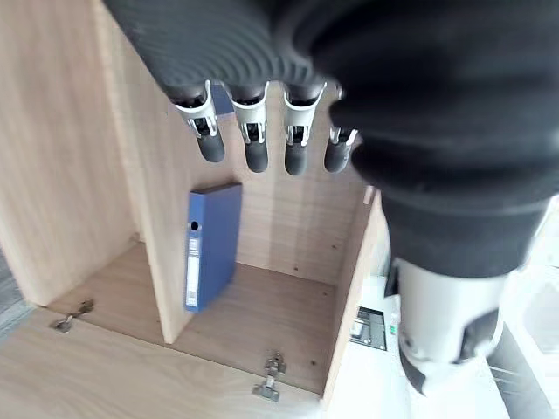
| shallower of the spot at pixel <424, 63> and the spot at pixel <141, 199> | the spot at pixel <424, 63> |
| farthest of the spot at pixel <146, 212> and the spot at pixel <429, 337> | the spot at pixel <146, 212> |
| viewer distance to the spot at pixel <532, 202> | 4.1 centimetres |
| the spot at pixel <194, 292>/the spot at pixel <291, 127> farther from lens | the spot at pixel <194, 292> |
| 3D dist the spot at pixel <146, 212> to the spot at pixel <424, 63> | 47.8 centimetres |
